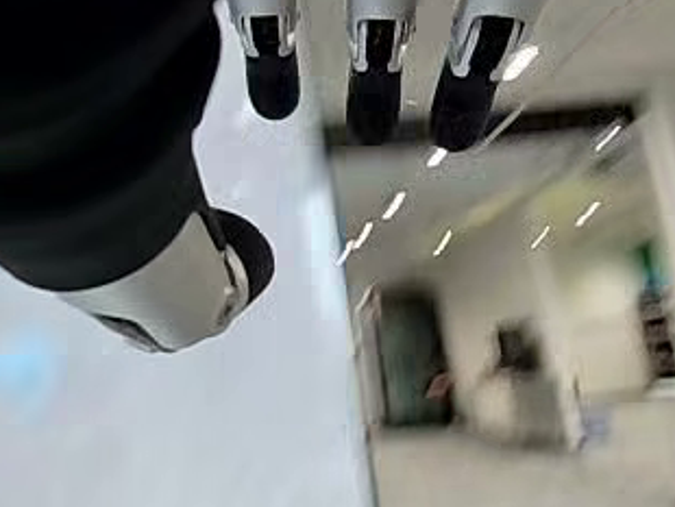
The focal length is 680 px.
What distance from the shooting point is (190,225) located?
15.0cm

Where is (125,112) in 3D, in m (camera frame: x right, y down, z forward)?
(-0.028, -0.019, 0.090)

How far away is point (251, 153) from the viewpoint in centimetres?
74.1

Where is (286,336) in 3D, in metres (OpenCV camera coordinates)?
(-0.051, 0.083, 0.686)

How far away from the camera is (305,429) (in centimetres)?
66.1

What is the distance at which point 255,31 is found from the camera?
0.160 m

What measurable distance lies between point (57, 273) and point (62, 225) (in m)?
0.025

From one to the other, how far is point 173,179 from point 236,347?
1.883 ft

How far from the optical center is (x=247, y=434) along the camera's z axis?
64.9cm

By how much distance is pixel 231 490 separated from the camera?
631 millimetres

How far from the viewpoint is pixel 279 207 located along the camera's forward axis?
72.6 centimetres

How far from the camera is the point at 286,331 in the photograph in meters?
0.687

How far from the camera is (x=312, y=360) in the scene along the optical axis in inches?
26.88

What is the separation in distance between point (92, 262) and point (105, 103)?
4.5 centimetres

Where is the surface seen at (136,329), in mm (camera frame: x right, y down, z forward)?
(-52, 20, 176)
